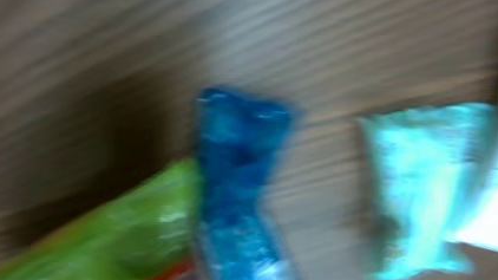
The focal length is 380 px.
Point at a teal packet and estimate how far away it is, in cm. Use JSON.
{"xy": [426, 141], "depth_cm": 24.2}
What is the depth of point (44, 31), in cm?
22.0
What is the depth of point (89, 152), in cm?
24.5
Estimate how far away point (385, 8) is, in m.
0.246
